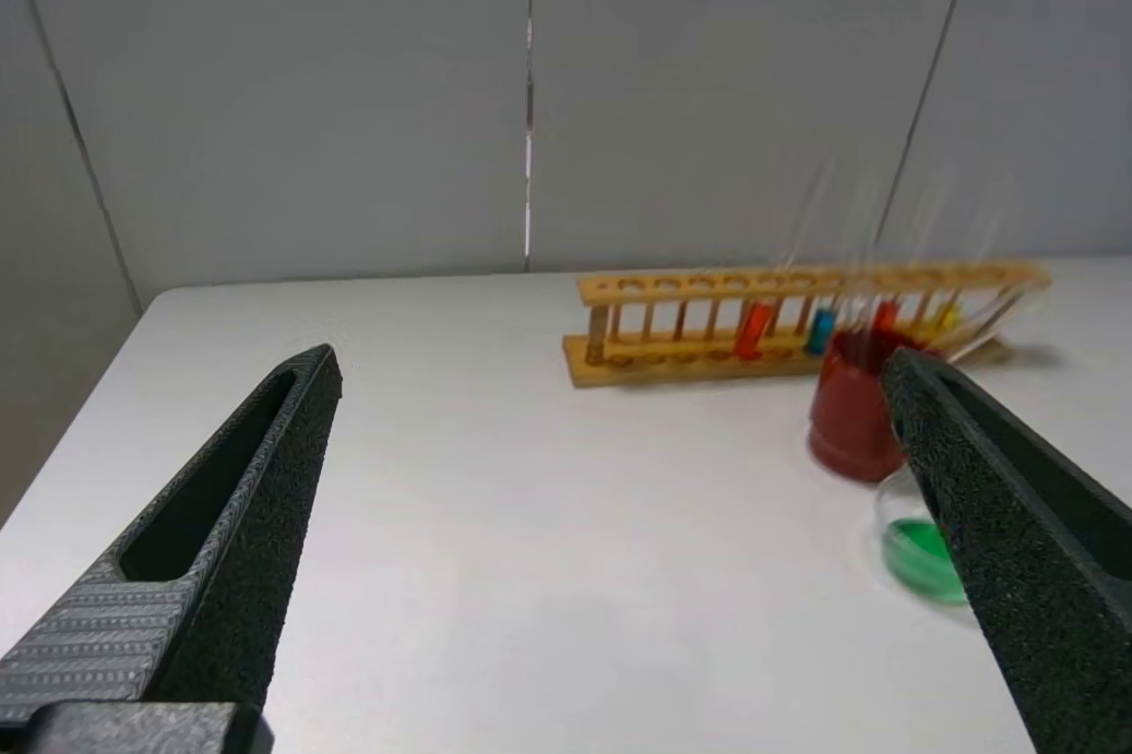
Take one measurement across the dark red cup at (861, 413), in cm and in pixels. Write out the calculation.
Actual size ≈ 10.9 cm
Opposite edges: (850, 477), (876, 328)
Size in the image = √((876 - 850)² + (477 - 328)²) = 151 px
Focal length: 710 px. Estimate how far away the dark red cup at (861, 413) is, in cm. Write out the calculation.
Depth = focal length · actual size / size in the image = 710 · 10.9 / 151 = 51.3 cm
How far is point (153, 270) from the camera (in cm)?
71.7
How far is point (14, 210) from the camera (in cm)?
66.1
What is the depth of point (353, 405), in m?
0.558
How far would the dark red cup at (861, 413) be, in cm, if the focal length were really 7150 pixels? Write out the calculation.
Depth = focal length · actual size / size in the image = 7150 · 10.9 / 151 = 516.1 cm
